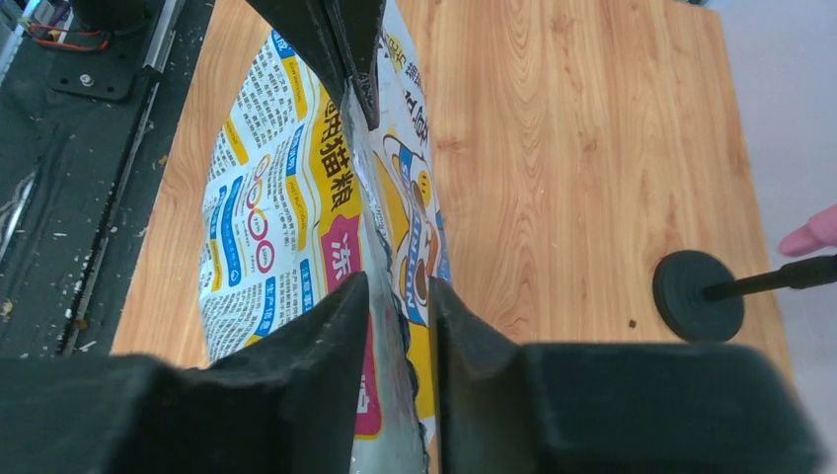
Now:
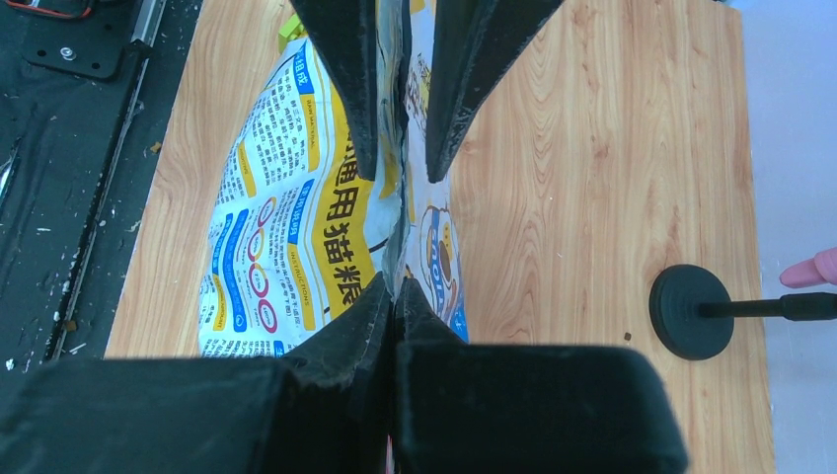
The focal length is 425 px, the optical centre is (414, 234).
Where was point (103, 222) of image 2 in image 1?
[114, 229]
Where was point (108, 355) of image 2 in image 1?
[113, 350]
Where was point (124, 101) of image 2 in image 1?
[135, 119]
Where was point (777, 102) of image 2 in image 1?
[763, 89]
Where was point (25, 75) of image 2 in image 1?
[49, 101]
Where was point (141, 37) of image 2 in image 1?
[151, 63]
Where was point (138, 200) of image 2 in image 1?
[146, 208]
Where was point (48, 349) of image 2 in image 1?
[60, 344]
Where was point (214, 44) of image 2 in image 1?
[216, 67]
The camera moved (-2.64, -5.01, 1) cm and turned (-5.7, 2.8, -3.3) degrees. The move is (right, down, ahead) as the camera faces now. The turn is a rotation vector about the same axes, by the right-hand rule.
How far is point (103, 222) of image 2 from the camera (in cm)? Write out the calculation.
Match in image 1: (114, 229)
Lens distortion: small
Corrected for the turn = (114, 229) rotated by (5.7, -2.8, 3.3) degrees = (81, 167)
Disparity in y = 167 − 222 = -55 px
Pixels from centre = 167 − 234 = -67 px
Depth = (focal length × move down − pixels from centre × move ahead) ÷ disparity = (425 × (-5.01) − (-67) × 1) ÷ (-55) = (-2129.25 − (-67)) ÷ (-55) = -2062.25 ÷ (-55) = 37.5 cm
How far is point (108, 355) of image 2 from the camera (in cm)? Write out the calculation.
Match in image 1: (113, 350)
Lens distortion: small
Corrected for the turn = (113, 350) rotated by (5.7, -2.8, 3.3) degrees = (82, 291)
Disparity in y = 291 − 355 = -64 px
Pixels from centre = 291 − 234 = 57 px
Depth = (focal length × move down − pixels from centre × move ahead) ÷ disparity = (425 × (-5.01) − 57 × 1) ÷ (-64) = (-2129.25 − 57) ÷ (-64) = -2186.25 ÷ (-64) = 34.2 cm
